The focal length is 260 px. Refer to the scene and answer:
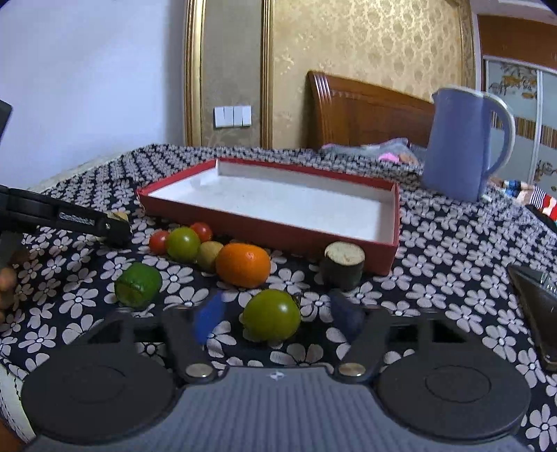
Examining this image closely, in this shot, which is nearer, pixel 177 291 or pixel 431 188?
pixel 177 291

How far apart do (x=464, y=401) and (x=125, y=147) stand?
1.230 metres

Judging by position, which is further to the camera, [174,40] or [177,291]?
[174,40]

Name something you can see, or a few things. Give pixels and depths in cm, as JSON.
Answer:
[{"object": "tray wall", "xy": [265, 226], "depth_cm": 24.4}, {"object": "larger green tomato", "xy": [272, 315], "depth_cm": 14.2}, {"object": "dark-skinned standing cylinder", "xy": [344, 265], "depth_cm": 18.9}, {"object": "green cut fruit", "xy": [138, 284], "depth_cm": 16.4}, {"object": "orange", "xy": [243, 265], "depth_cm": 18.8}]

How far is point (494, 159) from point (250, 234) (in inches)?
23.45

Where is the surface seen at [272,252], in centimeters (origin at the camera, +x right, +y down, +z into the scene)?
(-0.4, 2.0, 25.4)

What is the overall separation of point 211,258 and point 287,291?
0.069 meters

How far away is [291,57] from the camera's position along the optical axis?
110.8cm

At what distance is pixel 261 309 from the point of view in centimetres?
14.4

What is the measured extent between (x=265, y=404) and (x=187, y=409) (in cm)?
1.6

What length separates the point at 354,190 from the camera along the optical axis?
14.85 inches

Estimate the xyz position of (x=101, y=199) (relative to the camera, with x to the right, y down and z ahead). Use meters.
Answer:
(-0.313, -0.059, 0.389)

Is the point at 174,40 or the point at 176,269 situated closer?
the point at 176,269

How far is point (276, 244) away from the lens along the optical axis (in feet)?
0.827

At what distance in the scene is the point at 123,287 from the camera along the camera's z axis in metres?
0.161

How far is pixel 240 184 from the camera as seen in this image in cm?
42.0

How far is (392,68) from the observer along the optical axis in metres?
1.403

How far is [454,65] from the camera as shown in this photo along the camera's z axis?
5.482 feet
